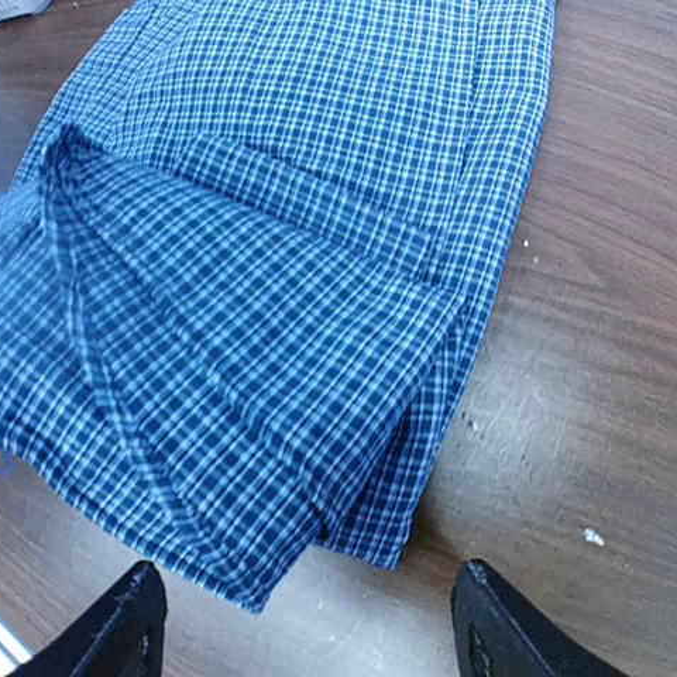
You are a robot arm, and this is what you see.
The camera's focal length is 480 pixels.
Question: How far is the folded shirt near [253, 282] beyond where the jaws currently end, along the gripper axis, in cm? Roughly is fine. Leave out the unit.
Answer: 8

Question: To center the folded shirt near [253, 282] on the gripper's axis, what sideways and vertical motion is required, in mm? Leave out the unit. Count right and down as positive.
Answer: (-17, -44)

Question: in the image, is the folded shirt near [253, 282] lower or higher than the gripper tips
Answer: higher

